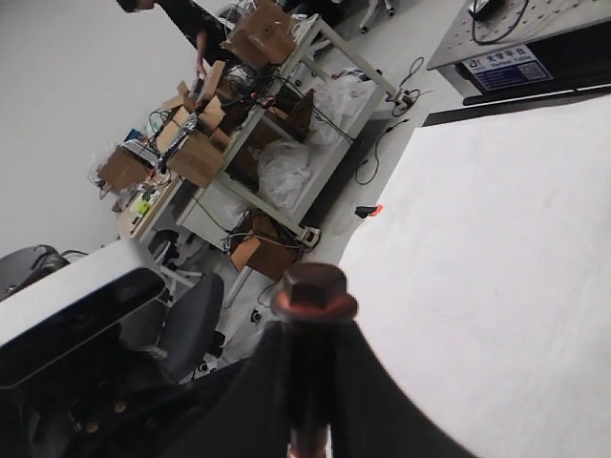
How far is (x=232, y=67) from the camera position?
2.395 m

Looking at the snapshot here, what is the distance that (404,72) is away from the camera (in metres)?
2.545

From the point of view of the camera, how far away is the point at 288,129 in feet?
8.237

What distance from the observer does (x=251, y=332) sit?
7.736 feet

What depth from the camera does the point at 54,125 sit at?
10.744ft

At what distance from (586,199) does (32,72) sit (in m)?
3.587

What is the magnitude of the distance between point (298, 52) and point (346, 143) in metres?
0.494

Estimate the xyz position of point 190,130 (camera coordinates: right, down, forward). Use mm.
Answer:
(-526, -342, 2041)

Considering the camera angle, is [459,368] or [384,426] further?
[459,368]

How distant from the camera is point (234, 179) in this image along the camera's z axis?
236.9cm

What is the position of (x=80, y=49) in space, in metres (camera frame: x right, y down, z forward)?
(-1.583, -1.097, 3.247)

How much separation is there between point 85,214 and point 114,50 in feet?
3.884

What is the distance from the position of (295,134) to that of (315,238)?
593 millimetres

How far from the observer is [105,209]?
3458 mm

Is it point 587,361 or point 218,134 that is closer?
point 587,361

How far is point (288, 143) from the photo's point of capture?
2.463 metres

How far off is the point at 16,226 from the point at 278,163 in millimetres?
2112

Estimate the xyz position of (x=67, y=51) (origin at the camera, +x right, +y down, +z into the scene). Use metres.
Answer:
(-1.664, -1.077, 3.226)

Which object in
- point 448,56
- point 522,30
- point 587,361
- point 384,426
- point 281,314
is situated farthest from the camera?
point 448,56

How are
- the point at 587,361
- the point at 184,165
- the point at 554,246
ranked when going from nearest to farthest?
the point at 587,361 → the point at 554,246 → the point at 184,165

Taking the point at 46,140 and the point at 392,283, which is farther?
the point at 46,140

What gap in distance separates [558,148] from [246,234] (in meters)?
1.920

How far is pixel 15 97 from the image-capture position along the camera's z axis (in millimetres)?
3176
